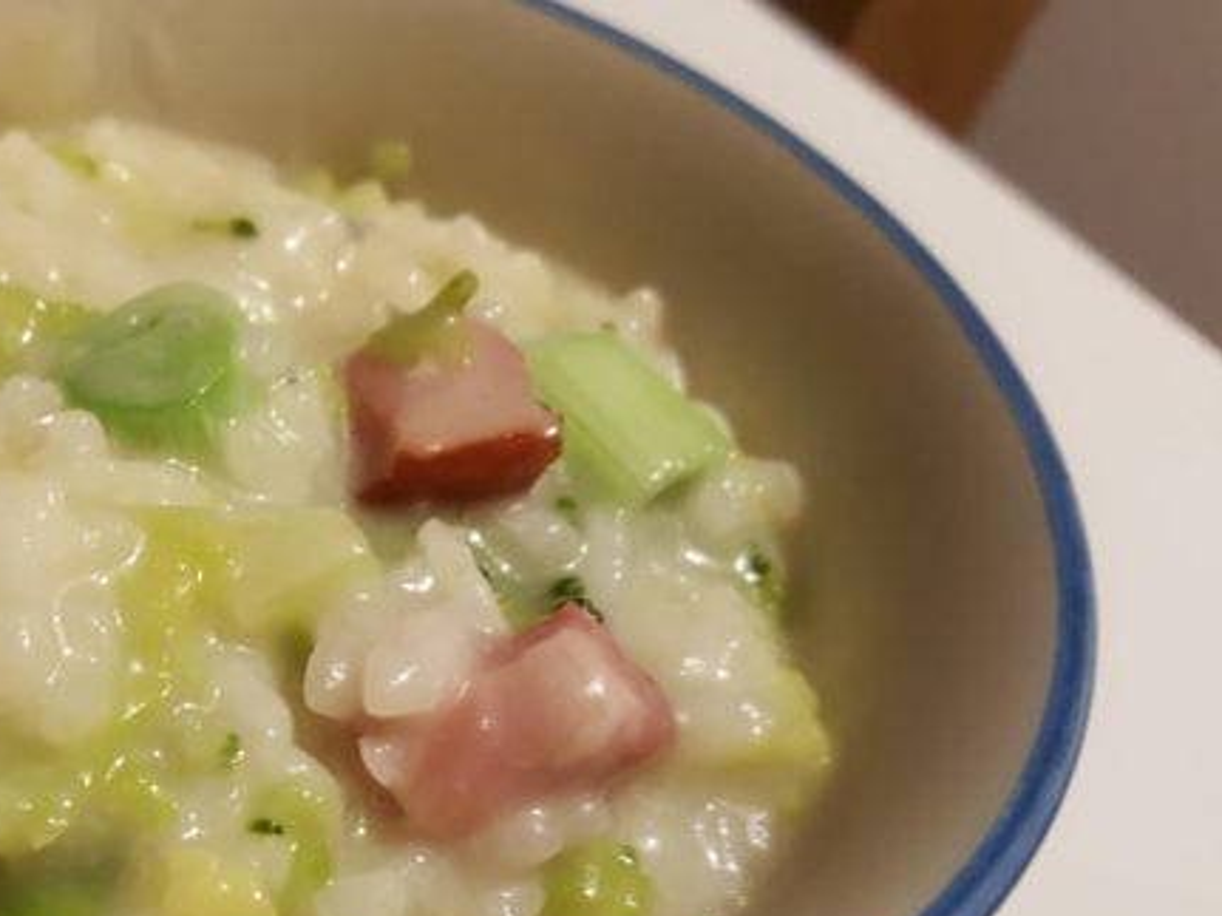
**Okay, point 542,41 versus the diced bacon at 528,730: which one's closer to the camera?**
diced bacon at 528,730

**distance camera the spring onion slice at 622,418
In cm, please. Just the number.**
23.9

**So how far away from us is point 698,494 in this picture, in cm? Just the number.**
23.9

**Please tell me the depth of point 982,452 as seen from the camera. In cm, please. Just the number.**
22.8

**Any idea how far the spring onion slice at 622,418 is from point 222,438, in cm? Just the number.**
3.3

